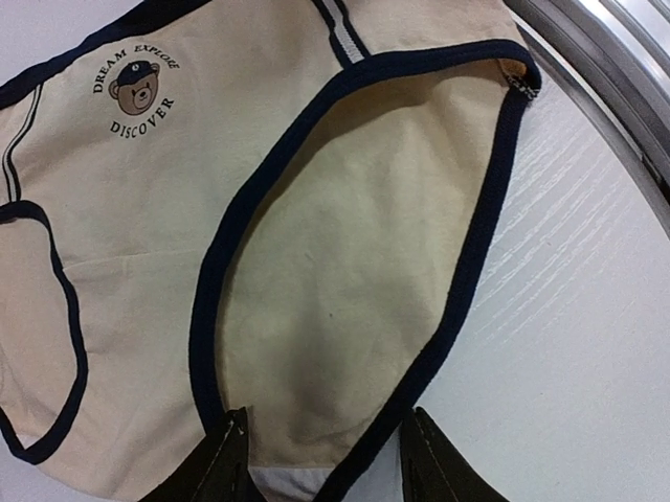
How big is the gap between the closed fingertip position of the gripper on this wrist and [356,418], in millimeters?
10

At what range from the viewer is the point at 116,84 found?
0.12m

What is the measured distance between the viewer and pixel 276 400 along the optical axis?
9.9 cm

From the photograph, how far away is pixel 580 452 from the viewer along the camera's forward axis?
8.4 centimetres

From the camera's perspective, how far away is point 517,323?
9.3cm

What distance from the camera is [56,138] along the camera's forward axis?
121 millimetres

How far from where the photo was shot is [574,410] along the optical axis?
87 millimetres

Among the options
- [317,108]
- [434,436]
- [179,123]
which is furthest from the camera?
[179,123]

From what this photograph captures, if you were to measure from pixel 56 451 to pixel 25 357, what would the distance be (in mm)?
47

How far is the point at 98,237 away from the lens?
0.12 meters

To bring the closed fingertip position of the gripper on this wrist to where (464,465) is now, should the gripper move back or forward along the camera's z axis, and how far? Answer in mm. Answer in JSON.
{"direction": "back", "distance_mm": 31}

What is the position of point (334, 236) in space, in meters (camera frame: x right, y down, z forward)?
(0.003, -0.002, 0.100)

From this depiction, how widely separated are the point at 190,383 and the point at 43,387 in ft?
0.29

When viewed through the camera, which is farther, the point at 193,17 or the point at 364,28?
the point at 193,17

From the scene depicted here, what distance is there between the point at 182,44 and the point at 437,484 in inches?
6.45

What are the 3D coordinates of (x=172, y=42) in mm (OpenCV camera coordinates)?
(-62, -82, 120)

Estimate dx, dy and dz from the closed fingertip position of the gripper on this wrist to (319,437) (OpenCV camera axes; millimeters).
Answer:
(-1, 5, 3)

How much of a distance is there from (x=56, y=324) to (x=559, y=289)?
0.19 metres

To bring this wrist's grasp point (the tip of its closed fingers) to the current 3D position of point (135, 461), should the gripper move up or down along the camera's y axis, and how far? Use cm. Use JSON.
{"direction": "down", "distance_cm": 3.2}

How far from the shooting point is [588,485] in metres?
0.08

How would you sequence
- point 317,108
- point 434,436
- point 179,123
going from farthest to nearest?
point 179,123 > point 317,108 > point 434,436

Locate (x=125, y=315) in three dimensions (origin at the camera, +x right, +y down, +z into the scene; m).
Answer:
(-0.072, 0.025, 0.113)

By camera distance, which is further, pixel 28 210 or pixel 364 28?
pixel 28 210

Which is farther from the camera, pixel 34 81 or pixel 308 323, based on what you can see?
pixel 34 81

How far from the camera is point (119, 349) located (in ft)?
0.37

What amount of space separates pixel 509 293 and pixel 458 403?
3.6cm
